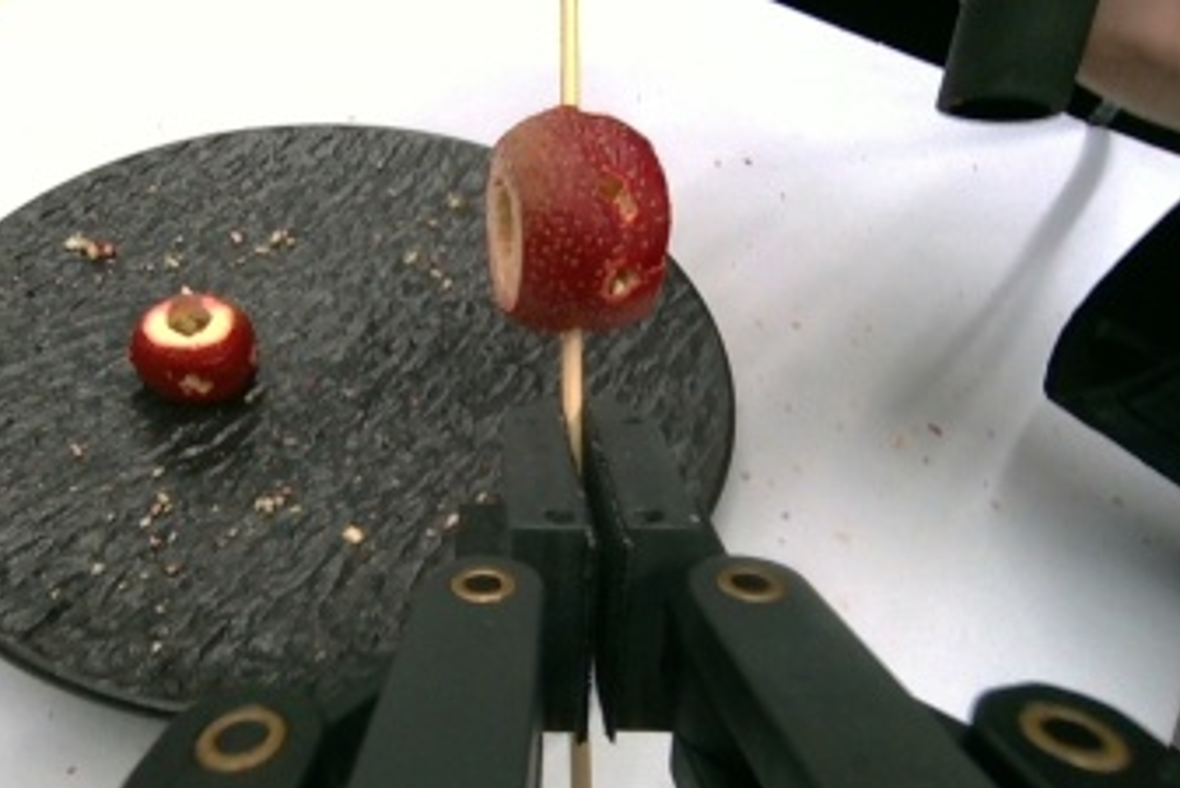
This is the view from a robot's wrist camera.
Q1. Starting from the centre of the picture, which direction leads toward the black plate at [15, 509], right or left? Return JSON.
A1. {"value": "left"}

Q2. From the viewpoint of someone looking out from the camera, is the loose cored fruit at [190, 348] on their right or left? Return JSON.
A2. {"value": "left"}

